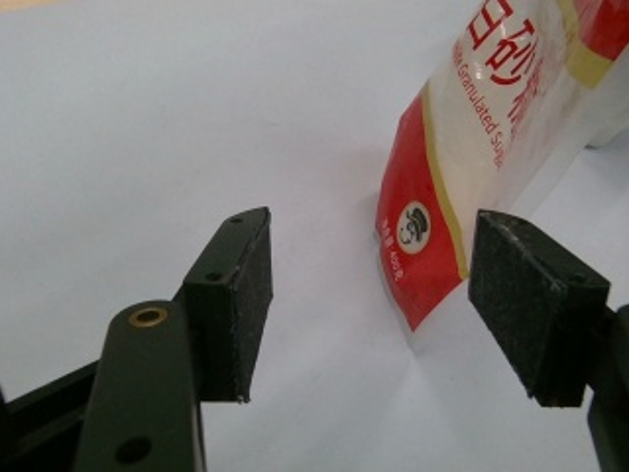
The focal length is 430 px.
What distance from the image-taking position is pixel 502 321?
0.296ft

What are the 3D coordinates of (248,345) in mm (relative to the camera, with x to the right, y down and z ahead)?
(-13, 22, 86)

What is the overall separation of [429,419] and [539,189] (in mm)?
119

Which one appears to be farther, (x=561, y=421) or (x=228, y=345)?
(x=561, y=421)

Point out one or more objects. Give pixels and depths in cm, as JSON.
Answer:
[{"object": "red-and-white spouted pouch", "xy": [506, 128], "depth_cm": 14.9}]

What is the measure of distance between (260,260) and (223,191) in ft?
0.435

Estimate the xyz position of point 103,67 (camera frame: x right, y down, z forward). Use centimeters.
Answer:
(-12.5, -9.9, 25.6)

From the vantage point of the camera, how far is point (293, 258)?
0.683 ft

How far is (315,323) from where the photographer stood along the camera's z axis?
19.2cm

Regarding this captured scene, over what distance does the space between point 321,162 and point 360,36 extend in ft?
0.472

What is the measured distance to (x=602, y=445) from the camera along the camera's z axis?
66 millimetres

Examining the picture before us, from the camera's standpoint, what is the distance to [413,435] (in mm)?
173

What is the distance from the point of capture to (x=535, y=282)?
0.257 ft

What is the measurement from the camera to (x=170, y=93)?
10.00 inches

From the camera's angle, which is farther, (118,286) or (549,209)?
(549,209)

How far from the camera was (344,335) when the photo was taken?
191 millimetres

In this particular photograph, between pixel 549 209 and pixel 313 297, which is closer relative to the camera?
pixel 313 297
